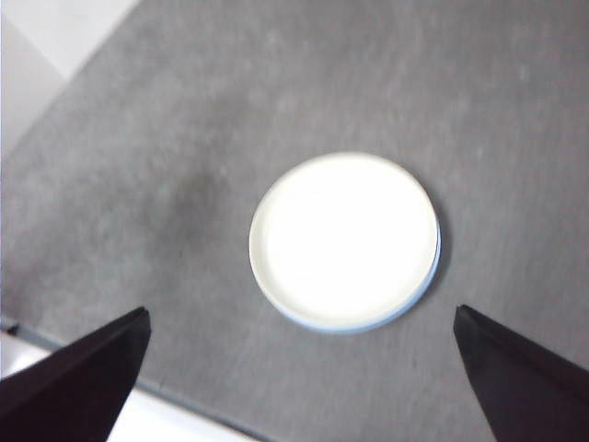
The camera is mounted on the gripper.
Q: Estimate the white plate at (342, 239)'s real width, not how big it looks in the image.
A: About 21.2 cm.
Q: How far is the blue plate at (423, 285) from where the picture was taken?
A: About 40.4 cm.
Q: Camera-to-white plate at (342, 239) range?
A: About 47.4 cm.
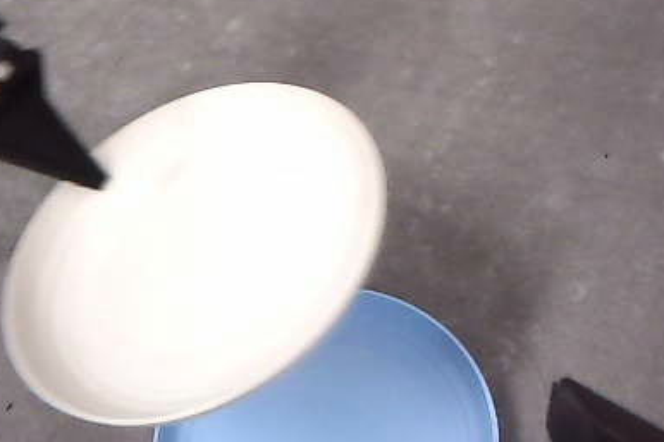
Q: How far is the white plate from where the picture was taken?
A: About 38.1 cm.
